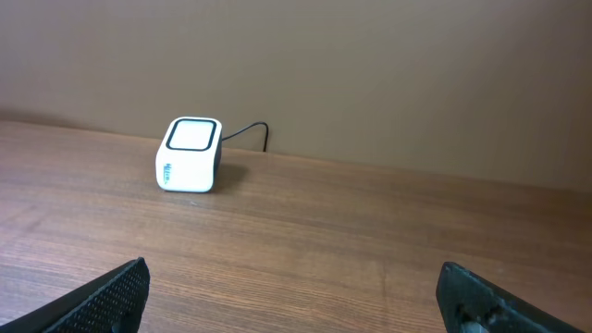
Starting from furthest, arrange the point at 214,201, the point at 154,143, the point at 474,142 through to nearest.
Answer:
the point at 154,143 → the point at 474,142 → the point at 214,201

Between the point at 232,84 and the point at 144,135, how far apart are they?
248mm

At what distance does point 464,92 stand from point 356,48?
0.705ft

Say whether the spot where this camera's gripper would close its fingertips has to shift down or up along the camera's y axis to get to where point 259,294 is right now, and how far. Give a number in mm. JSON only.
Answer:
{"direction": "down", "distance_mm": 101}

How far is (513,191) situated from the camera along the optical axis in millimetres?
579

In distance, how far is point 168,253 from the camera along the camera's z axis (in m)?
0.357

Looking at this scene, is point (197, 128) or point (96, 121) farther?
point (96, 121)

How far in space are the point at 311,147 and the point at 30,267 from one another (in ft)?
1.561

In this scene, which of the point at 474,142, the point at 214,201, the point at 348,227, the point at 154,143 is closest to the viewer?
the point at 348,227

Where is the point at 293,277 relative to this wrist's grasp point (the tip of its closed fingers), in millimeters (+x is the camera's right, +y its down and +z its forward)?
(1, 92, 245)

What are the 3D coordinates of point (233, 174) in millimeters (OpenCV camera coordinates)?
(-109, 16, 548)

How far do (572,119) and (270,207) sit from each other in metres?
0.570

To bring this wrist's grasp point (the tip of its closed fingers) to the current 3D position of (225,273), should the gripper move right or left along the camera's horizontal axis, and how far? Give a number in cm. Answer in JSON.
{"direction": "left", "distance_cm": 7.6}

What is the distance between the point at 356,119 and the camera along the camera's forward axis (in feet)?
1.962

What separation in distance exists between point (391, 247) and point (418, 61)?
33.9 cm

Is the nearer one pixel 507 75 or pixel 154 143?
pixel 507 75

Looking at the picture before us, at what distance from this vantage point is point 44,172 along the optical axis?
505 millimetres

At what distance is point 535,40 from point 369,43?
0.890ft

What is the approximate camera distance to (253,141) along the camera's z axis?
0.649m

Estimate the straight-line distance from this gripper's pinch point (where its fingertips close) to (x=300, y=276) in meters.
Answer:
0.265

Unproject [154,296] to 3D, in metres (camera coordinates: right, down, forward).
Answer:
(-0.141, 0.133, 0.302)

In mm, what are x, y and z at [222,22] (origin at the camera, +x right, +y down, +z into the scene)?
(-131, -265, 553)

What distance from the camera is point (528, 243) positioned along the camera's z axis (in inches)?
17.01

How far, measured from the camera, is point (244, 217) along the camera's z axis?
17.08 inches

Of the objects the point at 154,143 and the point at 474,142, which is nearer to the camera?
the point at 474,142

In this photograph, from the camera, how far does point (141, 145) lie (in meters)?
0.632

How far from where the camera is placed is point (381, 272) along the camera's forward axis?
1.174ft
